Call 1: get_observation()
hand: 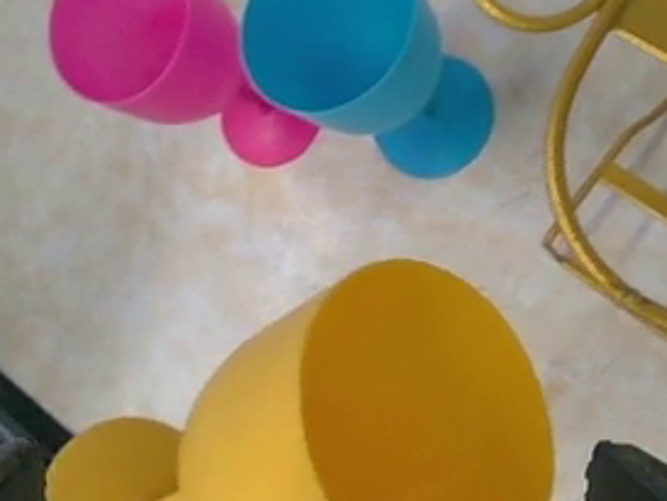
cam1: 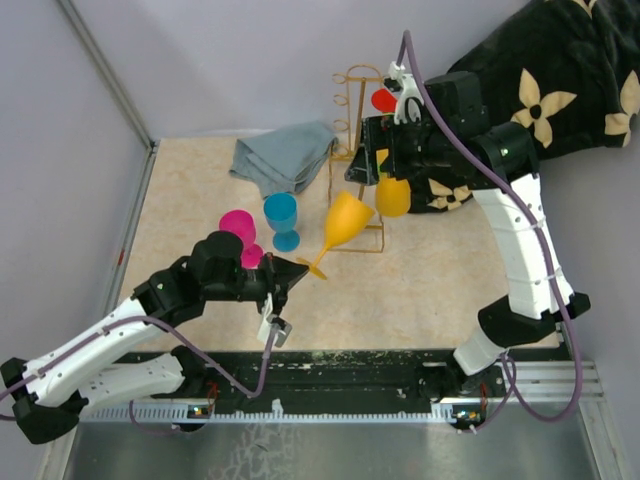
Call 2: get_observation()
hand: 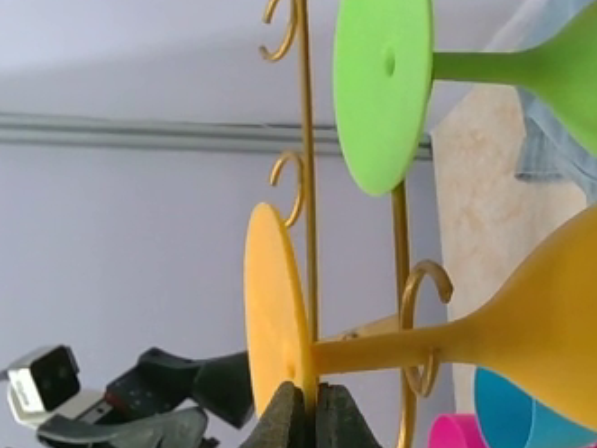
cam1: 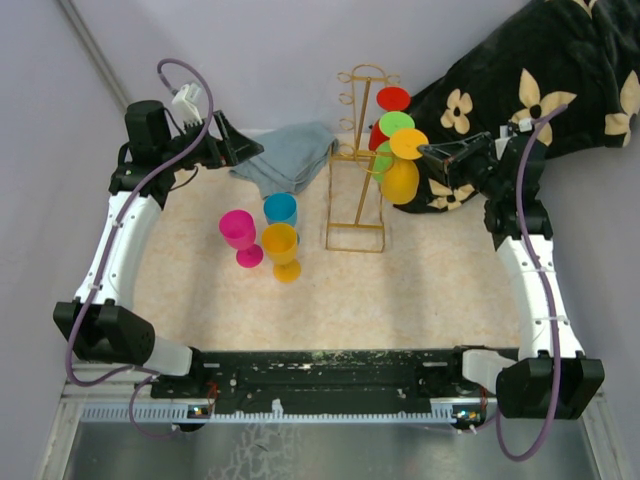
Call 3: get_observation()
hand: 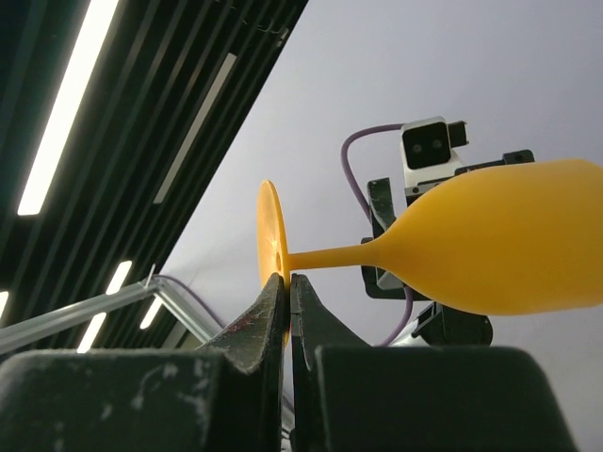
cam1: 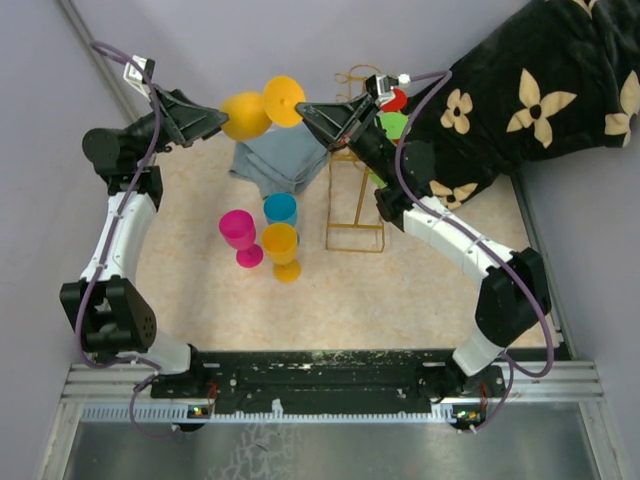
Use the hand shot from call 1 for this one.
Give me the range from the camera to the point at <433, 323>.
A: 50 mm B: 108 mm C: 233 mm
C
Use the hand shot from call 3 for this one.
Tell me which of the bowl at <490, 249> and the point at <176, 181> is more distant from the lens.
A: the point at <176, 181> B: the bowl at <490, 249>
A
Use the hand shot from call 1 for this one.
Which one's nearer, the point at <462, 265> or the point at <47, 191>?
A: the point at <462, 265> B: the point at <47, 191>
A
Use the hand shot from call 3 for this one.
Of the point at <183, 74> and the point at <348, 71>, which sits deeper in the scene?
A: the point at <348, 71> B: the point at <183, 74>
B
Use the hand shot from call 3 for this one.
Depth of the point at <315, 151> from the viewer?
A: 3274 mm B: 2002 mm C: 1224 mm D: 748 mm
D
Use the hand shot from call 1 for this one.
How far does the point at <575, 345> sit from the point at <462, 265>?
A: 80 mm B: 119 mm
A
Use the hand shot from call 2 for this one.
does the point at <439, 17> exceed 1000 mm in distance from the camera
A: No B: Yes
A
